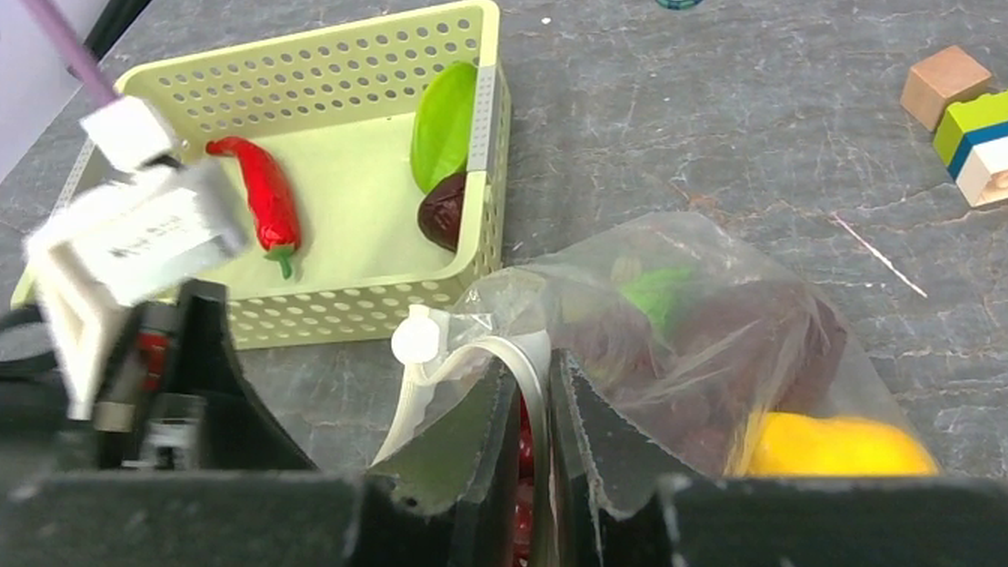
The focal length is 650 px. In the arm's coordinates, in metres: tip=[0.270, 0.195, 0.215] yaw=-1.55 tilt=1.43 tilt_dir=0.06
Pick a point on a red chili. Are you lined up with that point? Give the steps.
Red chili: at (261, 195)
Spot straight below the gripper: (640, 527)
Error right in the picture ≈ -0.244 m
Error up in the picture ≈ 0.225 m
Picture right, in the arm's axes = (cos(yaw), sin(yaw)) = (cos(-1.55), sin(-1.55)) = (0.021, -1.000)
Picture up, in the arm's axes = (-sin(yaw), cos(yaw)) = (1.000, 0.021)
Move = error right × picture right + error up × picture up = -0.244 × (0.021, -1.000) + 0.225 × (1.000, 0.021) = (0.220, 0.249) m
New position = tip + move = (0.270, 0.195) + (0.220, 0.249) = (0.490, 0.444) m
Distance to move = √(0.220² + 0.249²) = 0.332 m
Lined up (within 0.02 m)? 0.332 ≥ 0.02, so no
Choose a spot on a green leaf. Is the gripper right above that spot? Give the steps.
Green leaf: at (444, 123)
Spot straight below the gripper: (640, 527)
Error right in the picture ≈ -0.102 m
Error up in the picture ≈ 0.244 m
Picture right, in the arm's axes = (cos(yaw), sin(yaw)) = (cos(-1.55), sin(-1.55)) = (0.021, -1.000)
Picture up, in the arm's axes = (-sin(yaw), cos(yaw)) = (1.000, 0.021)
Move = error right × picture right + error up × picture up = -0.102 × (0.021, -1.000) + 0.244 × (1.000, 0.021) = (0.242, 0.107) m
New position = tip + move = (0.270, 0.195) + (0.242, 0.107) = (0.512, 0.302) m
Distance to move = √(0.242² + 0.107²) = 0.265 m
Lined up (within 0.02 m)? 0.265 ≥ 0.02, so no
